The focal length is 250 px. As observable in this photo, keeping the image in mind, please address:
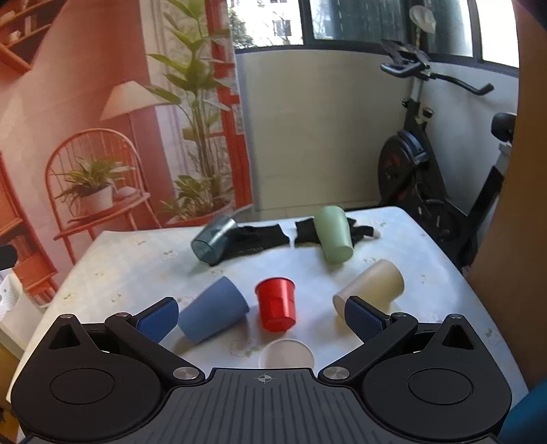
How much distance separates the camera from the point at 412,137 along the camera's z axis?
3.184 feet

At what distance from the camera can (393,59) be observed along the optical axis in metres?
0.80

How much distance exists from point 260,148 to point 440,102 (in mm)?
1052

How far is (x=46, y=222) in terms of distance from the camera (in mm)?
724

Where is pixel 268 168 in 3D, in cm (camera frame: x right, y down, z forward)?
(2.7, -40.5, 143.2)

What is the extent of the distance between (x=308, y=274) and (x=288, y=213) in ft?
3.67

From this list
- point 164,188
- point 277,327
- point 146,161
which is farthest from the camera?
point 164,188

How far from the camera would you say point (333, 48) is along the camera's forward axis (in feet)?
3.53

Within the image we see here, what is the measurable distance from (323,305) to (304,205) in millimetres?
1234

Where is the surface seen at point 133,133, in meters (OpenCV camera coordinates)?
(-0.492, -0.400, 0.817)

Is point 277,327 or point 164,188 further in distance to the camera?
point 164,188

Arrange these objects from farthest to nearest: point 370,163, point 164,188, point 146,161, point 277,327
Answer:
point 370,163 → point 164,188 → point 146,161 → point 277,327

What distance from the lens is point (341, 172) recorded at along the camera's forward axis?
4.821 feet

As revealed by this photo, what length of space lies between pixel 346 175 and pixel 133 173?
118.1 centimetres

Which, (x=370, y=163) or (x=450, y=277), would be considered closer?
(x=450, y=277)

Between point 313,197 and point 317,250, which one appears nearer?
point 317,250

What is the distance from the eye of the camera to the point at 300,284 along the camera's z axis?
0.45m

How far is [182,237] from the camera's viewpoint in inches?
24.05

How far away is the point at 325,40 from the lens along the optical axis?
1.11 m

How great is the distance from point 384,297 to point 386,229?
0.849ft

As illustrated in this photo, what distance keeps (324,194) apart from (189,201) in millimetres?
849

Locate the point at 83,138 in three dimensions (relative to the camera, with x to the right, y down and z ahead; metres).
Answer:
(-0.651, -0.362, 0.700)

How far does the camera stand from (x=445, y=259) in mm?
450
